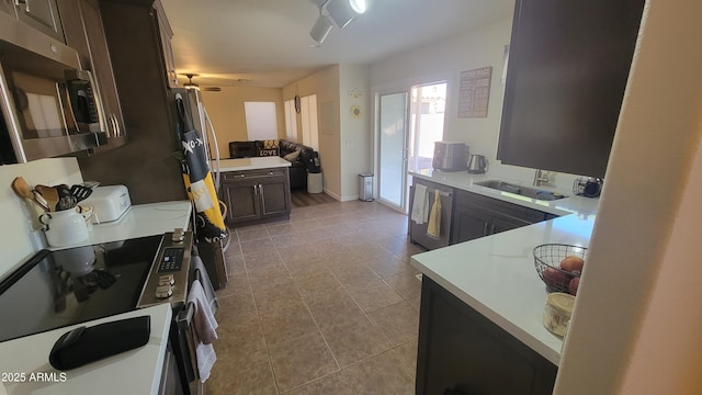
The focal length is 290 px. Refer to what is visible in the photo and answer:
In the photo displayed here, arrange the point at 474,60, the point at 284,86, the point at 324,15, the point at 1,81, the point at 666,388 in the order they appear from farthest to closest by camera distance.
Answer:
the point at 284,86, the point at 474,60, the point at 324,15, the point at 1,81, the point at 666,388

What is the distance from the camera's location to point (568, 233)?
1.48 m

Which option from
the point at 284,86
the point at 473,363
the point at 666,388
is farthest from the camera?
the point at 284,86

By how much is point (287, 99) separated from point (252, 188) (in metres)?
4.95

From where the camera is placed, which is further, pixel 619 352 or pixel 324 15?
pixel 324 15

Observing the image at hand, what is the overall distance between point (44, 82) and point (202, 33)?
8.74 feet

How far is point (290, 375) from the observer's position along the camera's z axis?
1766 millimetres

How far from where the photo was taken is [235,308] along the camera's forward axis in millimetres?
2371

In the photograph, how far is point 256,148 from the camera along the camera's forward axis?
869 centimetres

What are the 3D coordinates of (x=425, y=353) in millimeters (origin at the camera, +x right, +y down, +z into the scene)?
(326, 689, 1282)

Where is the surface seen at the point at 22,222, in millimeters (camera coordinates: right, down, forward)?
(-1544, 116, 1368)

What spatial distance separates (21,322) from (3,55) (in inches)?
31.6

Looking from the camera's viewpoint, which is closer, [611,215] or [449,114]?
[611,215]

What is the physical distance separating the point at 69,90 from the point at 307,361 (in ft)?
5.95

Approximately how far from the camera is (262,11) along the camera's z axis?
2518 millimetres

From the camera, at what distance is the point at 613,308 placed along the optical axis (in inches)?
17.4

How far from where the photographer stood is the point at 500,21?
2760 mm

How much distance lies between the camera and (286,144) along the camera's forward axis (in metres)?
7.76

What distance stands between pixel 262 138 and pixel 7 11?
28.2 feet

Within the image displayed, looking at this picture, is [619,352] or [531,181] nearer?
[619,352]

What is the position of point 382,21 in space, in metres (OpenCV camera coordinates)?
(0.30, -1.66, 2.75)

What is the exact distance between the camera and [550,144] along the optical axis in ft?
2.43

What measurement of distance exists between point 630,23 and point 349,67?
4.66 metres
